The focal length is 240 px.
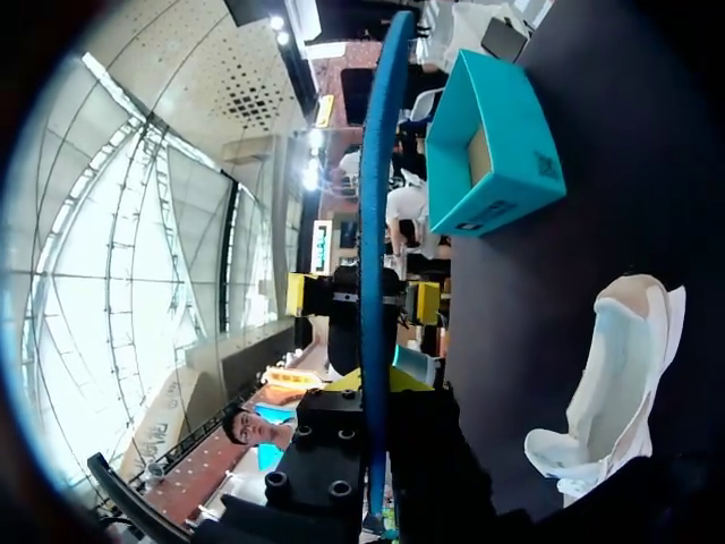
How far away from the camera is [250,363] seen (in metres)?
5.248

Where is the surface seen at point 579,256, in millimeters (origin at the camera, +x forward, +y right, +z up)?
(250, 285, 32)

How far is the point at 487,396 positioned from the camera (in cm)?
49.2

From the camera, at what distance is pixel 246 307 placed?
5550 millimetres

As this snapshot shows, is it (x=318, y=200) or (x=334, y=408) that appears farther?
(x=318, y=200)

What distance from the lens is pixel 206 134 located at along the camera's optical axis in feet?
12.146

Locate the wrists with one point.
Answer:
(619,374)

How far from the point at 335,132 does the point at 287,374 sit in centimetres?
612.6

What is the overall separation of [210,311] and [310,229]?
387.3 cm

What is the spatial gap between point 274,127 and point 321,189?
240.3 cm

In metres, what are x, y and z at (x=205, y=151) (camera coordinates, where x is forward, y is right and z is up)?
(3.809, -3.988, 2.932)

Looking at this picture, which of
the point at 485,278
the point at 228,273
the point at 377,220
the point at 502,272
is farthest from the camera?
the point at 228,273

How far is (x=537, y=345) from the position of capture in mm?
340

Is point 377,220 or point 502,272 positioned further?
point 502,272

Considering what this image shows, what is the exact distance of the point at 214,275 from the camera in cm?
458.8

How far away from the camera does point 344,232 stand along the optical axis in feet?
23.517

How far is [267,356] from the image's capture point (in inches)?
234.54

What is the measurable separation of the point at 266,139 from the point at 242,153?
0.708 m
